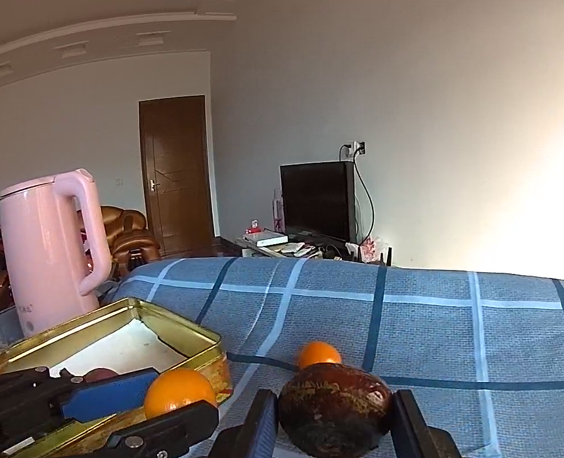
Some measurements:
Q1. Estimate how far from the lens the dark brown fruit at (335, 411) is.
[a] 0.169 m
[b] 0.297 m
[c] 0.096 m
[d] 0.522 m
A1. c

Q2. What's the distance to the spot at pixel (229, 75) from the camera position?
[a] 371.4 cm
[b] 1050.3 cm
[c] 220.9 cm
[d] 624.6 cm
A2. a

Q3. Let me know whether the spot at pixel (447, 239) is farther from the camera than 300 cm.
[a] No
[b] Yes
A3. a

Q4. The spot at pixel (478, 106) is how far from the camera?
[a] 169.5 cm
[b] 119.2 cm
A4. b

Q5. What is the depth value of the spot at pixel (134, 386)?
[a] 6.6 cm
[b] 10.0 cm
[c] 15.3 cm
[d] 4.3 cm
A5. c

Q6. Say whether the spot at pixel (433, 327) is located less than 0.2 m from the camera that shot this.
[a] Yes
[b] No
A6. b

